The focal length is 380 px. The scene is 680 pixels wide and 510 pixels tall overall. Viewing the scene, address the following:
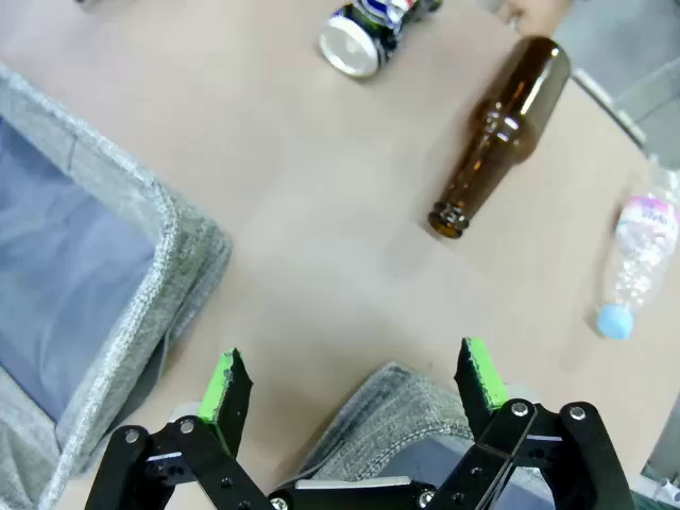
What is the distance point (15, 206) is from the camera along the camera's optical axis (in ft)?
0.72

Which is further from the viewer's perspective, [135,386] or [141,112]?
[141,112]

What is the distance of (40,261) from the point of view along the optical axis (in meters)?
0.22

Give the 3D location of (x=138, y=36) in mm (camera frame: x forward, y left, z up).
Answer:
(252, 167, 188)

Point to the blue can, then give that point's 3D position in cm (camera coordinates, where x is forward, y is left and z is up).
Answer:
(367, 32), at (22.9, -1.8, 15.5)

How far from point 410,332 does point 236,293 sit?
0.12 metres

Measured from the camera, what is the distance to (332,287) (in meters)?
0.25

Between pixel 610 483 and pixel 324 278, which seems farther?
pixel 324 278

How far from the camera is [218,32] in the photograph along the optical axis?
0.26 meters

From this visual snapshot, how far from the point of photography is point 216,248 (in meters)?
0.24

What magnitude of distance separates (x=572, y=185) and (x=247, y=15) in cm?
30.8

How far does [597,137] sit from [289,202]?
29.6 cm

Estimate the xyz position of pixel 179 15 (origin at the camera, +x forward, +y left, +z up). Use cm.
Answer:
(25.8, 13.5, 20.7)

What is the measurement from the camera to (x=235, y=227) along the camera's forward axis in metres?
0.25

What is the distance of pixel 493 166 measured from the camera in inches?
9.48

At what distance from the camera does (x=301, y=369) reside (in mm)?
244

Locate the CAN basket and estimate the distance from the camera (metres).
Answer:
(393,408), 0.192 metres

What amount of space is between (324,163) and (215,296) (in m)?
0.12

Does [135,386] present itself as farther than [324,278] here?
No
